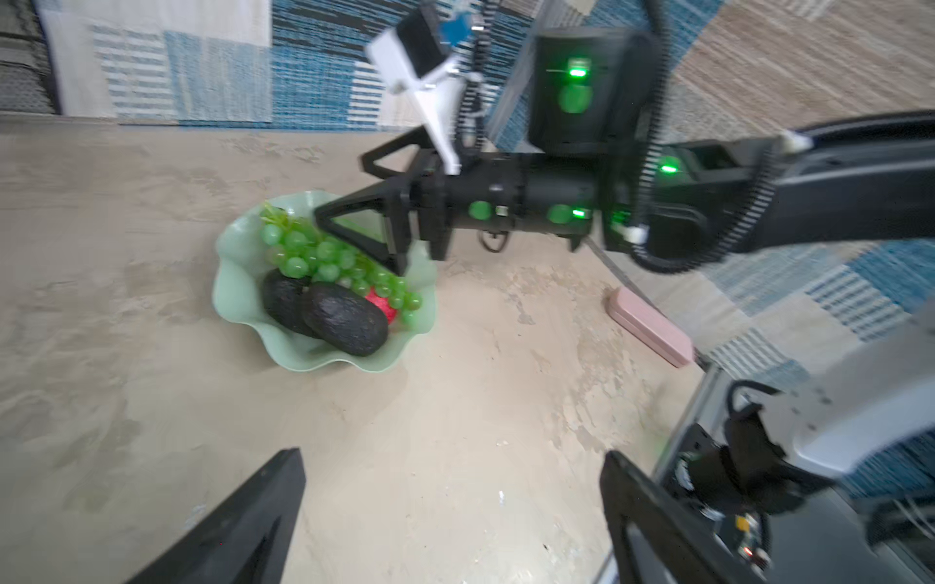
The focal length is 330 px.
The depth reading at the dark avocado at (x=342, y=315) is 30 centimetres.
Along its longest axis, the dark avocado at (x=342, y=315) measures 8 centimetres.
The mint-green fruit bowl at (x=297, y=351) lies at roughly 31 centimetres from the camera.
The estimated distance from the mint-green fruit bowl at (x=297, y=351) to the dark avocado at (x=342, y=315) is 6 centimetres.
